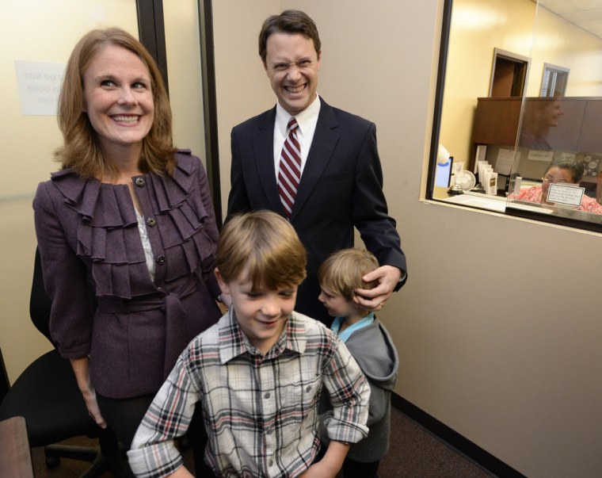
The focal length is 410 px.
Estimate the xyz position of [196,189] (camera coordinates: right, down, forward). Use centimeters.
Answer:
(-31, -15, 121)

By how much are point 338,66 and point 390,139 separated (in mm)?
545

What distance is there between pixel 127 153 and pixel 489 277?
5.09 feet

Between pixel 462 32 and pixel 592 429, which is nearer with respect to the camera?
pixel 592 429

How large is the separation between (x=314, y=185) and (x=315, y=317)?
1.55 feet

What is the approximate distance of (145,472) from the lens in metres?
0.89

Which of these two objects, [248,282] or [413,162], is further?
[413,162]

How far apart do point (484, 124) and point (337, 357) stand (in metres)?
2.27

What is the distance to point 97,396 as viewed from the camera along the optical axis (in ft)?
3.78

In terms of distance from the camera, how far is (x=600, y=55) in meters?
1.59

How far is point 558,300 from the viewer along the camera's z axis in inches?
63.6

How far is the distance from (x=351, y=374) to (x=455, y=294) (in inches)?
43.9

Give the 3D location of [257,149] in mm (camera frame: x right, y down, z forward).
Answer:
(-149, -309, 1406)

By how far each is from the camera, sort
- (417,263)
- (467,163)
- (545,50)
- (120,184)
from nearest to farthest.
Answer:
(120,184)
(545,50)
(417,263)
(467,163)

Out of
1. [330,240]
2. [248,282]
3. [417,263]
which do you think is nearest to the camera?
[248,282]

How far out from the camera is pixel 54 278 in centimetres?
106

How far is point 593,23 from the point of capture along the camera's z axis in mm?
1605

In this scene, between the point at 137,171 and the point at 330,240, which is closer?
the point at 137,171

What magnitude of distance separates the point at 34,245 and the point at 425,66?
84.8 inches

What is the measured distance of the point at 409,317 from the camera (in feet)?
7.16

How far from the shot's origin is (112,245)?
1041 mm

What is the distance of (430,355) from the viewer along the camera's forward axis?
2.12m

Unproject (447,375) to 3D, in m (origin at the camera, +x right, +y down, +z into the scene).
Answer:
(0.74, 0.69, 2.07)
